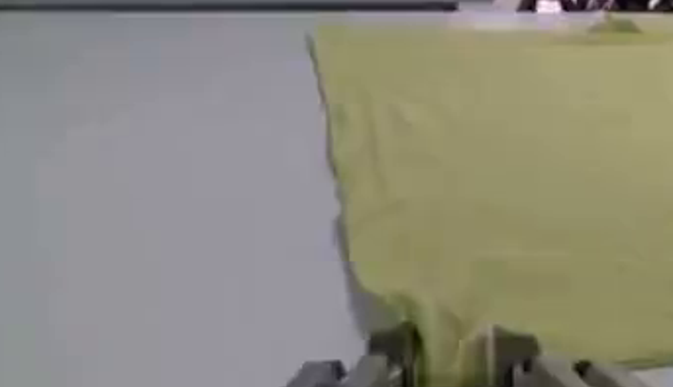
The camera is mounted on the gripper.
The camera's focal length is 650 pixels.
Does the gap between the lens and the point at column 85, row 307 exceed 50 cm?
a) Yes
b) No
b) No

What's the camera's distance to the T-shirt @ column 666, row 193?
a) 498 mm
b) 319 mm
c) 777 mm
b) 319 mm

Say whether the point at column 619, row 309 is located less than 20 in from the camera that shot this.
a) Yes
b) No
a) Yes

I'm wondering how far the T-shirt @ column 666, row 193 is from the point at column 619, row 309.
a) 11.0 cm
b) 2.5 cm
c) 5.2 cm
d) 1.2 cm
a) 11.0 cm

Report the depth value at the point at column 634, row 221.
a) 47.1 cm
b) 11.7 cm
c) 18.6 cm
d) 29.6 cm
d) 29.6 cm

